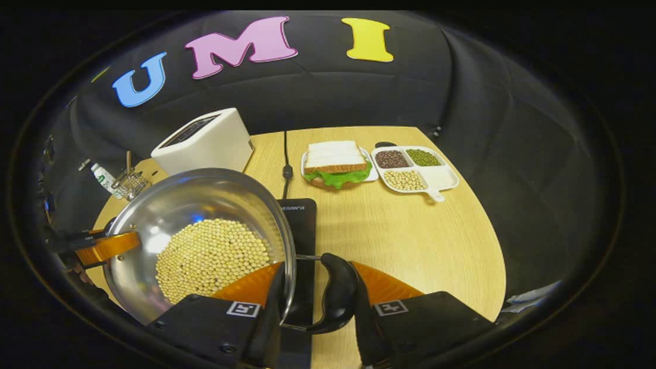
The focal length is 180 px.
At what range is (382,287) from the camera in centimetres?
8.5

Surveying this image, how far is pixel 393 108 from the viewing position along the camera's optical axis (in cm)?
58.0

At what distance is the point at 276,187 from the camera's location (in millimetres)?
308

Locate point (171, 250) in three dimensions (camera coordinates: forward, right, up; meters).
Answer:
(0.153, -0.220, -0.096)

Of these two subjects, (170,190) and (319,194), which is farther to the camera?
(319,194)

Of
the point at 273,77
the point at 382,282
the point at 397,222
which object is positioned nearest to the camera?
the point at 382,282

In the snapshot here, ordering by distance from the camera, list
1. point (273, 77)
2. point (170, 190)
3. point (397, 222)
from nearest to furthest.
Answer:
point (170, 190) < point (397, 222) < point (273, 77)

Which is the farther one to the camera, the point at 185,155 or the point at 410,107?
the point at 410,107

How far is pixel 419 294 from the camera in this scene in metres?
0.07

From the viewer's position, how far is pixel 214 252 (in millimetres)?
161

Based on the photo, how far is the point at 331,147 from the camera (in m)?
0.33

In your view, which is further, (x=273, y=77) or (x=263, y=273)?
(x=273, y=77)

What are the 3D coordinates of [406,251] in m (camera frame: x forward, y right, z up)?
(0.208, 0.109, -0.099)

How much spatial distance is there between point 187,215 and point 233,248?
9.7 centimetres

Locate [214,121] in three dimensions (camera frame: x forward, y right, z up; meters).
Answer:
(0.246, -0.196, 0.137)

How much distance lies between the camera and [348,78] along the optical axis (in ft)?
1.59

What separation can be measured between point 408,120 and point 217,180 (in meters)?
0.69

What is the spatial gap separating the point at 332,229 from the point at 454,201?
0.24 meters

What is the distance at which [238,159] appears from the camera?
329mm

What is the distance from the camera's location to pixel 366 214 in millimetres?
259

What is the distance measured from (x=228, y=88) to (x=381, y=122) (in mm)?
582

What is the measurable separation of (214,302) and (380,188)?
0.958 feet

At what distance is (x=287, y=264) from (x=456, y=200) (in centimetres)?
32.2
